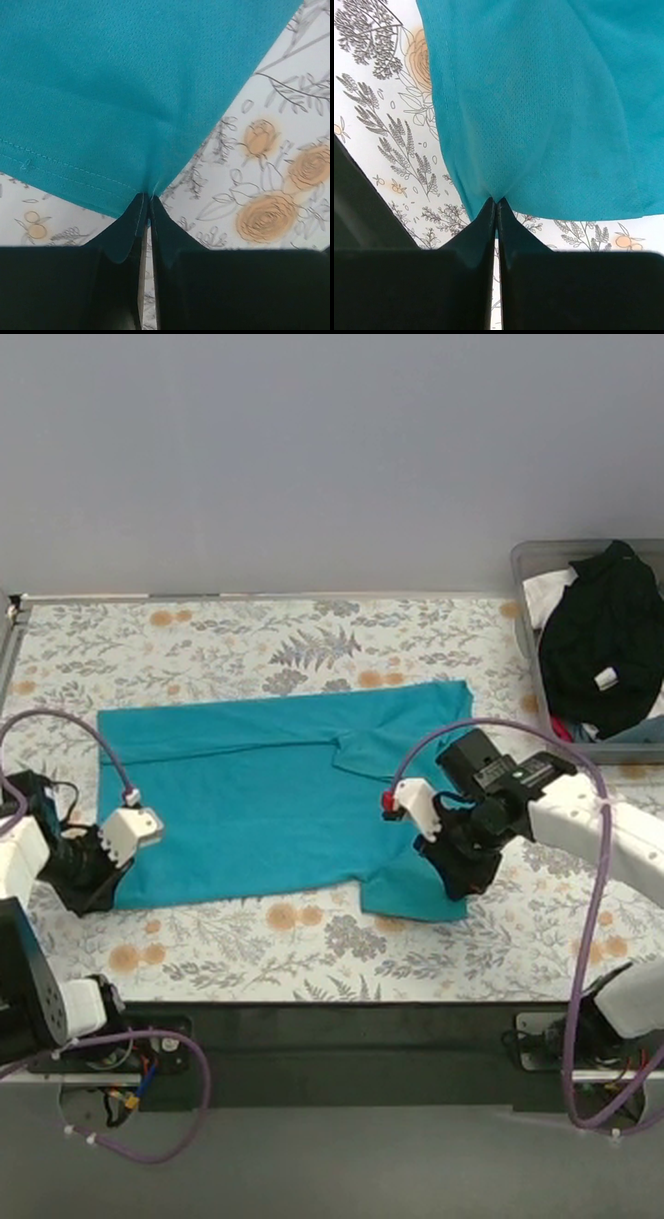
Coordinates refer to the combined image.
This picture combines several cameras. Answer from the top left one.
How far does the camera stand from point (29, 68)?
0.118m

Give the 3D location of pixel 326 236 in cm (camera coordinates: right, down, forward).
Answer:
(10.9, 4.8, 18.6)

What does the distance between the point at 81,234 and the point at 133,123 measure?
0.258 ft

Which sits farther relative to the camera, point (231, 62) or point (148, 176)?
point (148, 176)

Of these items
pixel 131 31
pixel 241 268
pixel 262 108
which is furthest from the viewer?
pixel 262 108

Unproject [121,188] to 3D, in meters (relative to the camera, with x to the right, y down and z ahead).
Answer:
(-0.025, 0.013, 0.150)

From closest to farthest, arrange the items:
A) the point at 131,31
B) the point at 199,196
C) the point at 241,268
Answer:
the point at 241,268
the point at 131,31
the point at 199,196

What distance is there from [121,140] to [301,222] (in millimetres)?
128

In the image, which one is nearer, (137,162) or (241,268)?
(241,268)

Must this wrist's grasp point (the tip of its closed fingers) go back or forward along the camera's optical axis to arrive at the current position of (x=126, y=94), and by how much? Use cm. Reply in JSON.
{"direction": "back", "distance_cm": 2.1}

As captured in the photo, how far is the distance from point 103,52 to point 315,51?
0.325ft

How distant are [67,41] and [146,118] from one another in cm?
4.9

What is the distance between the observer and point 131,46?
119 millimetres

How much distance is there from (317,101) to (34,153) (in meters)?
0.148

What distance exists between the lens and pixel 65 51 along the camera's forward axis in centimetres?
11.7

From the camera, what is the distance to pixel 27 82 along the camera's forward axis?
0.121 meters

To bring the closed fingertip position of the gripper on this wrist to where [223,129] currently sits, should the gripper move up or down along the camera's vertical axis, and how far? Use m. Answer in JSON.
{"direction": "up", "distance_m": 0.038}

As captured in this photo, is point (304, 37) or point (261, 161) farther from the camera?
point (261, 161)

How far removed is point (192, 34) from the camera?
4.71 inches

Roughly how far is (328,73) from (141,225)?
0.385ft

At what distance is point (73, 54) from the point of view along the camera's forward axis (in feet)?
0.385

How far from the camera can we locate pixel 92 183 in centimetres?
14.7

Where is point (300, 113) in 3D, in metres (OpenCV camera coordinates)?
(0.070, -0.027, 0.144)

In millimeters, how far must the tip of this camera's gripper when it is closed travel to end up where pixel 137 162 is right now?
22

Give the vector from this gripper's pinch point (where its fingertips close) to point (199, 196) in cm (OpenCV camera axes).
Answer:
(3.0, 0.0, 1.2)

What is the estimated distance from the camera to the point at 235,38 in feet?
0.403

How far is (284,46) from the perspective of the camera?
0.128m
